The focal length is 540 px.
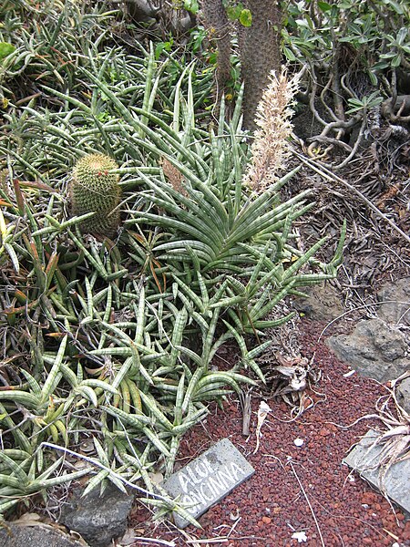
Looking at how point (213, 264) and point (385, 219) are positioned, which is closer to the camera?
point (213, 264)

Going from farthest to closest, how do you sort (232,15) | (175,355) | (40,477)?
(232,15) → (175,355) → (40,477)

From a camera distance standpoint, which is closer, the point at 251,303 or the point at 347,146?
the point at 251,303

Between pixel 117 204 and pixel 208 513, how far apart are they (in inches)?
55.3

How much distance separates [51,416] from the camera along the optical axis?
1.98m

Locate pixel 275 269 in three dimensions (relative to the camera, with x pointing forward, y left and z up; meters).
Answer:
(2.37, -0.31, 0.02)

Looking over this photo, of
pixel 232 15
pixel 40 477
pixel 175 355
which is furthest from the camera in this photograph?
pixel 232 15

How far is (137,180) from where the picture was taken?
2.60m

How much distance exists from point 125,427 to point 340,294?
1422 mm

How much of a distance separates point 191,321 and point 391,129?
202 centimetres

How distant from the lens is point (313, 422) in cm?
233

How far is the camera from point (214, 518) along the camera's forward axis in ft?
6.48

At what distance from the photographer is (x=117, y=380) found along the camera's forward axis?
79.1 inches

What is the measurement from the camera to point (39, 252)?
7.57ft

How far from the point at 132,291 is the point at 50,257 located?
39 centimetres

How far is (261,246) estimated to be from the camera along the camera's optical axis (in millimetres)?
2596

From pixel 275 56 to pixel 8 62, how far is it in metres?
1.60

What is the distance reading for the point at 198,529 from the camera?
1937 mm

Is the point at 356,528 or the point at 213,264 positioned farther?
the point at 213,264

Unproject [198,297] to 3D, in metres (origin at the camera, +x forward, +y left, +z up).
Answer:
(2.37, 0.03, -0.11)

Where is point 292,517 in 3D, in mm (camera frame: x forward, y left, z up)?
(1978, -317, -889)

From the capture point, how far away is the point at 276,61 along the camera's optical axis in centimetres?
318

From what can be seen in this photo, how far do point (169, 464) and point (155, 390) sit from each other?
0.33 metres
